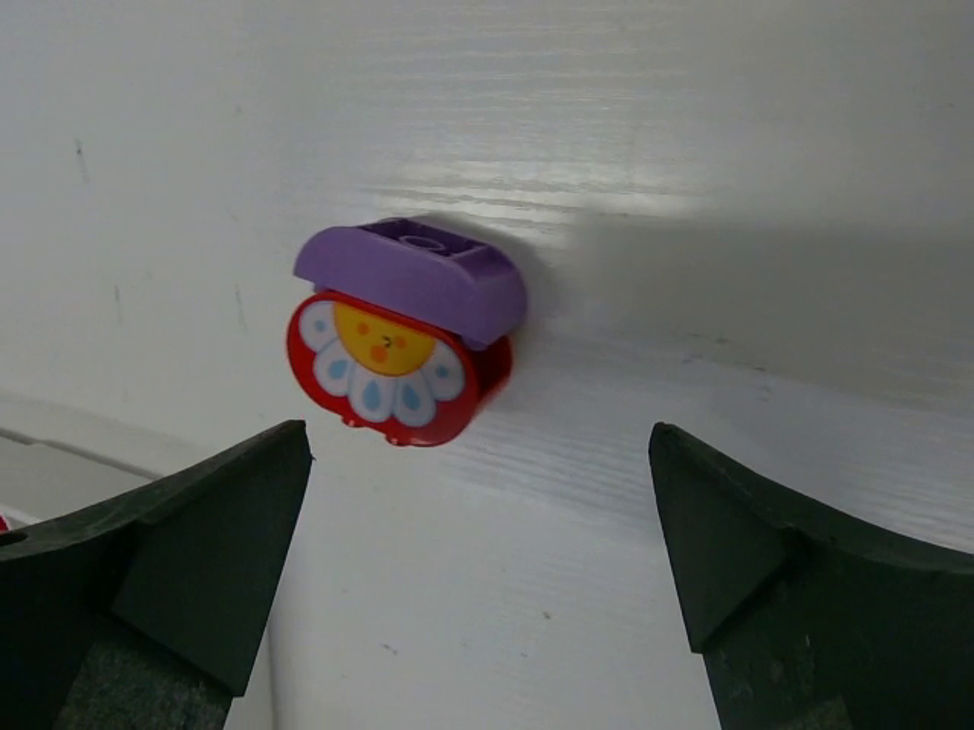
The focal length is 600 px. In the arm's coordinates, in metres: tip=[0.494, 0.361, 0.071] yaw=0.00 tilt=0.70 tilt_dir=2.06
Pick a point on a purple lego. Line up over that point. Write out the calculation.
Purple lego: pixel (423, 272)
Where the gripper would land: (535, 385)
Gap right in the picture ≈ -0.020 m
Gap up in the picture ≈ 0.039 m
Picture right, in the arm's axes = (cos(yaw), sin(yaw)) = (cos(0.00), sin(0.00)) = (1.000, 0.000)
Picture up, in the arm's axes = (-sin(yaw), cos(yaw)) = (0.000, 1.000)
Move = gap right * picture right + gap up * picture up = -0.020 * (1.000, 0.000) + 0.039 * (0.000, 1.000) = (-0.020, 0.039) m
Target = tip + move = (0.494, 0.361) + (-0.020, 0.039) = (0.474, 0.400) m
Length of the move = sqrt((-0.020)^2 + 0.039^2) = 0.044 m
Lined up before moving (within 0.02 m)? 0.044 >= 0.02, so no
